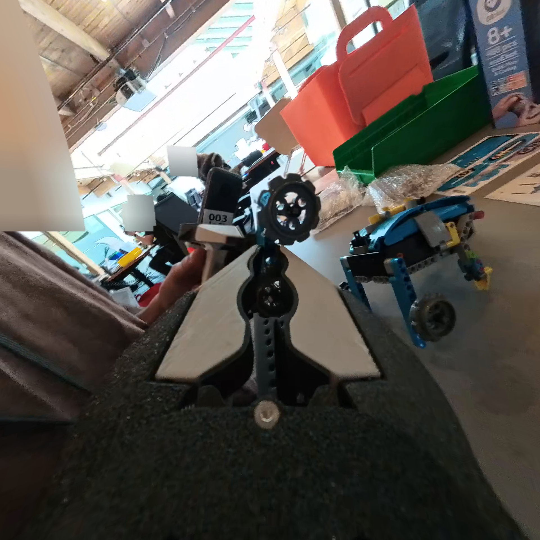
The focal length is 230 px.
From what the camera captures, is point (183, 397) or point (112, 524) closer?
point (112, 524)

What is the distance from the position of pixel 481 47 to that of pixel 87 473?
637 millimetres

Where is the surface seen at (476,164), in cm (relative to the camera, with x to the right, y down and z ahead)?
(35.5, -18.2, 38.9)

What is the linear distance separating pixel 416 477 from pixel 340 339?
0.036 meters

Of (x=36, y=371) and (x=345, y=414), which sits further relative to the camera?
(x=36, y=371)

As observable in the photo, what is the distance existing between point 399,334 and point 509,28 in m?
0.474

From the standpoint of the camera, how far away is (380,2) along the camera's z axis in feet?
12.925

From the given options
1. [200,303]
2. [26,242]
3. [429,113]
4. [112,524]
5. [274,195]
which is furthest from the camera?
[429,113]

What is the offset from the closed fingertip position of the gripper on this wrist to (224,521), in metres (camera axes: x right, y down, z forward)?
(-0.007, 0.057, -0.114)

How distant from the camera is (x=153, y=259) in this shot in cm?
350.9

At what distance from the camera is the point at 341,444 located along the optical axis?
0.047 m

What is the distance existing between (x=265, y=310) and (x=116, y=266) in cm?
410.1

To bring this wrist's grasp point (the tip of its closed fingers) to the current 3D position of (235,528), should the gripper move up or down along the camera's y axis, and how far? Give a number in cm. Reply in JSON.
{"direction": "down", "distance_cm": 5.8}

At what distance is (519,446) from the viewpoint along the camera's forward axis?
0.144m

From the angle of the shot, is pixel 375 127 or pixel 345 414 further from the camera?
pixel 375 127

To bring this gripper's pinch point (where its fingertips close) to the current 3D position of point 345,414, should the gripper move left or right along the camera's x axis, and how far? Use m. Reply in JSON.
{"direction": "right", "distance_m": 0.018}

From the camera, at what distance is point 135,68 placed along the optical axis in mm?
3955

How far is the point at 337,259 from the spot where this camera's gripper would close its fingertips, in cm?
28.7

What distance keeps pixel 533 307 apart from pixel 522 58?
406 millimetres

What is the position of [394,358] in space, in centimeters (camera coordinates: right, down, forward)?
(3.7, 2.7, 6.8)

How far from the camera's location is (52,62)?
3288 millimetres

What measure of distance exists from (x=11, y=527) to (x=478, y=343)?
34.6cm

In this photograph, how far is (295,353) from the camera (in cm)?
7.0

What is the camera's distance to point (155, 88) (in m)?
4.302

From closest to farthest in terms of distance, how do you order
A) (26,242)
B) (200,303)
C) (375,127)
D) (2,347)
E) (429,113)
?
(200,303), (2,347), (26,242), (429,113), (375,127)

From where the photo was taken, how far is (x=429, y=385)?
0.201ft

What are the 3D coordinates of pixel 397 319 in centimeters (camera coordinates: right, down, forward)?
(14.5, 5.6, 25.8)
